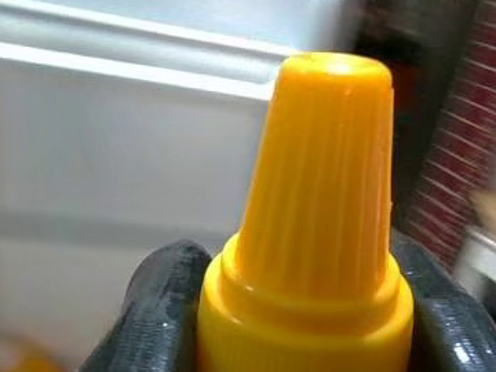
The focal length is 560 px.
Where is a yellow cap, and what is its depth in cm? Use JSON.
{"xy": [305, 324], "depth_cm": 6.5}
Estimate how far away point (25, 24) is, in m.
0.482
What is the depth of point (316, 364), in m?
0.066
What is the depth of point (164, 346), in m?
0.066
